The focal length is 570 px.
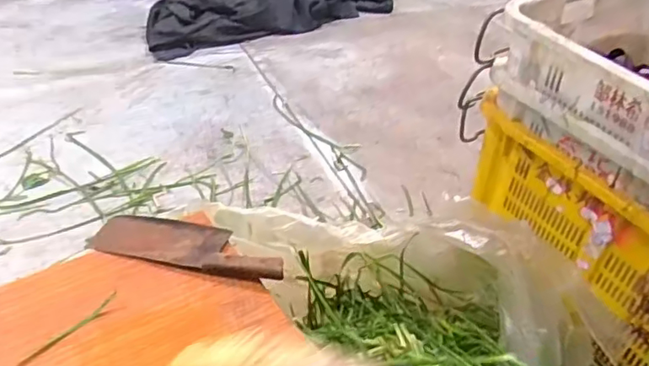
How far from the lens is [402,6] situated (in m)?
2.728

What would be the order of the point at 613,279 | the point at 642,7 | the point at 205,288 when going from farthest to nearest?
the point at 642,7
the point at 613,279
the point at 205,288

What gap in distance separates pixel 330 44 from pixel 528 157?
1.289 meters

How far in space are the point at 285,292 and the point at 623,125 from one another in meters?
0.631

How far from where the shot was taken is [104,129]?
1620 mm

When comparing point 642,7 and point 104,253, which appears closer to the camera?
point 104,253

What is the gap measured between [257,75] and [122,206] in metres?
0.793

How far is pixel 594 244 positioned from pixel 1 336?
935mm

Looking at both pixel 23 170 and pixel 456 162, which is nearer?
pixel 23 170

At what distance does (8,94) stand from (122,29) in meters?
0.599

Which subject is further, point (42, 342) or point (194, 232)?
point (194, 232)

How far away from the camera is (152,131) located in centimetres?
161.9

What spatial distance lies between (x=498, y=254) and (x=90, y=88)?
4.613ft

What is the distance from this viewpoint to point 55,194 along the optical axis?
1.398m

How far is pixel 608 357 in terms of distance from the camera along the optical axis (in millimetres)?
1046

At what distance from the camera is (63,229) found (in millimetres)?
1301

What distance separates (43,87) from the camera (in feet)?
5.885

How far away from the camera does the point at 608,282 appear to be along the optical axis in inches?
40.06

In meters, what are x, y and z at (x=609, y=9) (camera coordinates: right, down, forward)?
(0.635, -0.386, 1.279)

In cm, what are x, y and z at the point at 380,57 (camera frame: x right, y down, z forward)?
(21.4, -47.8, 219.6)

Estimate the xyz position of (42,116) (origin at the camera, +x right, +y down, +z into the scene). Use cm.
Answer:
(-81.6, -19.2, 166.4)

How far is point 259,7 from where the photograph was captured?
228.7cm

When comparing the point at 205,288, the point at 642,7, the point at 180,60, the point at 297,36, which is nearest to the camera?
the point at 205,288
